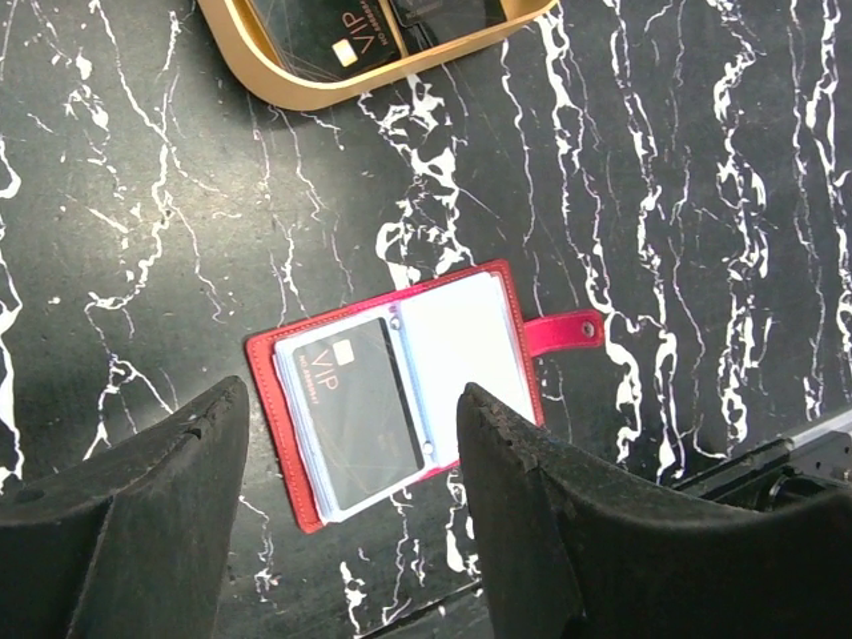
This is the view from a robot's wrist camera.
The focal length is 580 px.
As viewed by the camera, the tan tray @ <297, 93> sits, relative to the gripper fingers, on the left.
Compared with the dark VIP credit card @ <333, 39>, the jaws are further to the right in the image.
